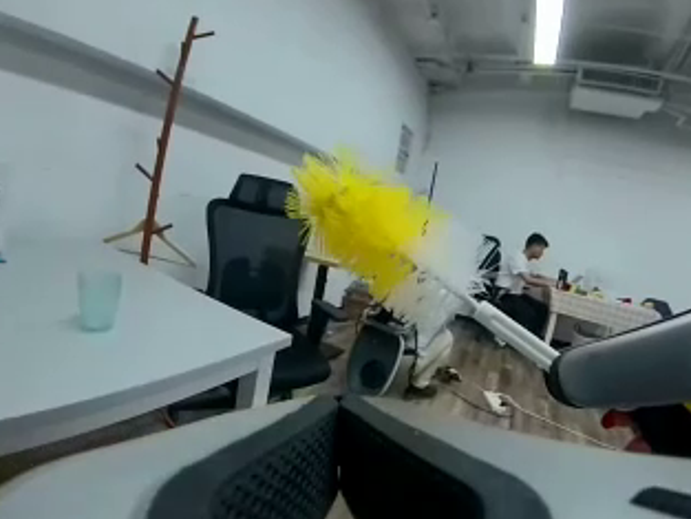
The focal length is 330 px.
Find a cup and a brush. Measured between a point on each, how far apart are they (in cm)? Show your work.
Cup: pixel (100, 286), depth ~ 47.2 cm
Brush: pixel (413, 257), depth ~ 15.0 cm
Gap in the image plane ~ 41.8 cm
Depth gap = 47.2 - 15.0 = 32.2 cm
Distance = sqrt(gap in the image plane**2 + depth gap**2) = sqrt(41.8**2 + 32.2**2) = 52.8 cm
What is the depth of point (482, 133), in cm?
391.2
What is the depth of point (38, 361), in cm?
35.2
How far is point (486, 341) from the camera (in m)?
3.191
